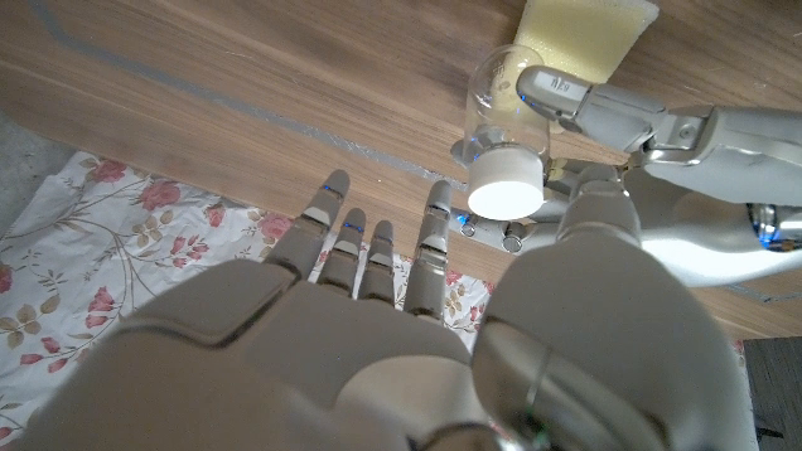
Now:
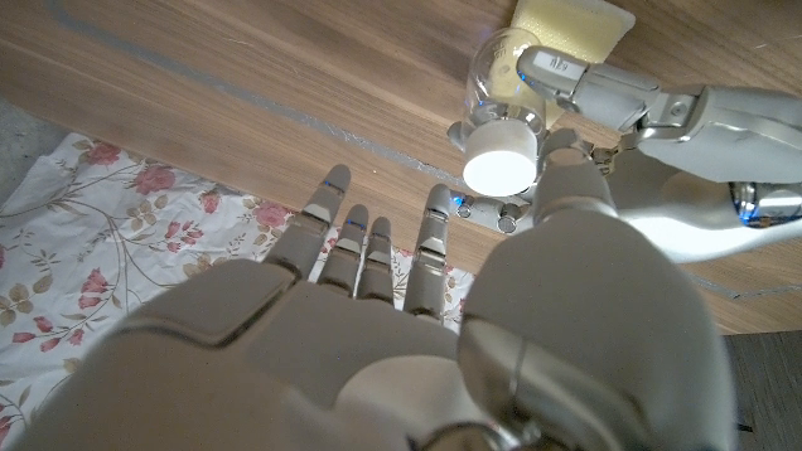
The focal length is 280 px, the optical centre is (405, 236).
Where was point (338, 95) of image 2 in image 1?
[339, 104]
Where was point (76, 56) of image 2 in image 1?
[77, 75]
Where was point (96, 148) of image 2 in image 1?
[102, 165]
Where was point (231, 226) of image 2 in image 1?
[236, 239]
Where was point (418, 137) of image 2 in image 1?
[423, 145]
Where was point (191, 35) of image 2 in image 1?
[188, 50]
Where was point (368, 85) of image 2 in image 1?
[370, 92]
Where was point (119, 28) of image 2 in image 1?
[117, 46]
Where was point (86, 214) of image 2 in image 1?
[92, 232]
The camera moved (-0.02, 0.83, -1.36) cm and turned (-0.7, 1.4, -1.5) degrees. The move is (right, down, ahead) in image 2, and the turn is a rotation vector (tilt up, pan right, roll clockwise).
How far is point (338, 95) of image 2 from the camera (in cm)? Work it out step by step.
In image 1: (339, 104)
Lens distortion: small, but non-square pixels can throw off triangulation
Estimated depth ≈ 30.8 cm
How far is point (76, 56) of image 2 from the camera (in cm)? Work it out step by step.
In image 1: (77, 75)
Lens distortion: small, but non-square pixels can throw off triangulation
Estimated depth ≈ 33.3 cm
